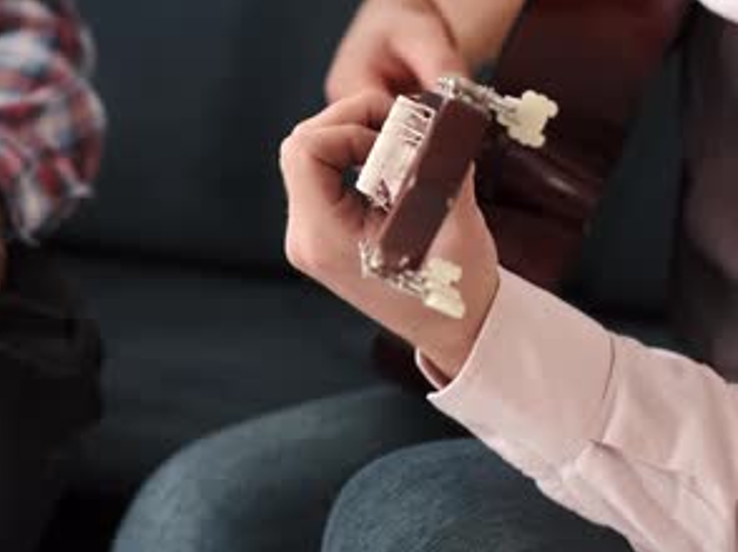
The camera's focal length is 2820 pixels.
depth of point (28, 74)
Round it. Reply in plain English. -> The depth is 8 feet.
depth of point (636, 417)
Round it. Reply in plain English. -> The depth is 6 feet.
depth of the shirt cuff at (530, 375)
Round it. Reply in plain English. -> The depth is 6 feet.
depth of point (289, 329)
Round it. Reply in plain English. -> The depth is 9 feet.
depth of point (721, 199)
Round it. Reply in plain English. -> The depth is 7 feet.
